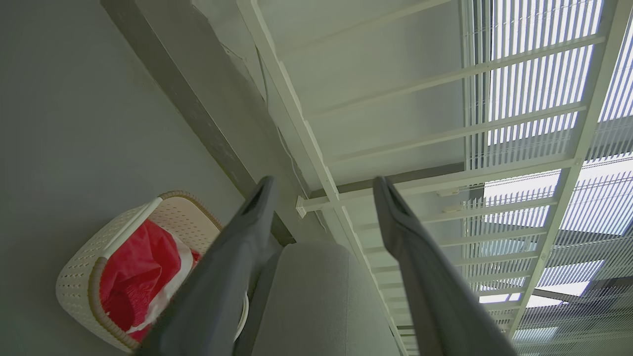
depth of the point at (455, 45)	0.805 meters
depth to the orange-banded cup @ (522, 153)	no orange-banded cup in this image
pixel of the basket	(78, 277)
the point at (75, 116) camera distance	0.399 meters
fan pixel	can't see any fan
